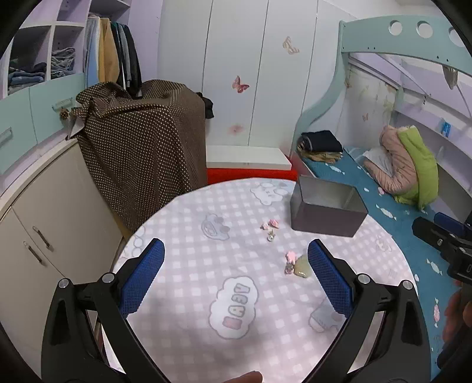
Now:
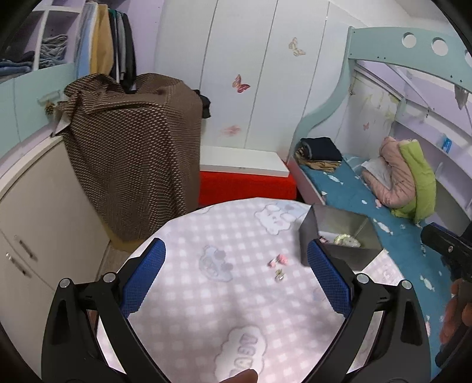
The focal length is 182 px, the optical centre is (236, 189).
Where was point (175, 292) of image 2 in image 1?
[179, 248]
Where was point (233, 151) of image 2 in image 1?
[237, 148]
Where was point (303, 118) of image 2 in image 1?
[302, 113]
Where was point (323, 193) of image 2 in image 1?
hidden
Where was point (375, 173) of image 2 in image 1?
[376, 161]
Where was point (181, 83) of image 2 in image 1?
[184, 87]
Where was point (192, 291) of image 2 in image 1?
[194, 248]
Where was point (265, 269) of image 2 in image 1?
[258, 231]
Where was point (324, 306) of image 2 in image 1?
hidden
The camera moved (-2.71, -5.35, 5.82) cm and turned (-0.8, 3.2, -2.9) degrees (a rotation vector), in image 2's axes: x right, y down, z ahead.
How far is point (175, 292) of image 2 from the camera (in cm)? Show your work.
In image 1: (179, 248)
Lens distortion: too large to triangulate
Depth by eye ≈ 20.9 cm
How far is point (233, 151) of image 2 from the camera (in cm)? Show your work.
In image 1: (237, 148)
Lens distortion: small
Without the rotation = (237, 148) rotated by (0.8, -3.2, 2.9) degrees = (229, 145)
Shift in y = 145 - 151 = -6 px, too small to triangulate
Depth by eye ≈ 134.0 cm
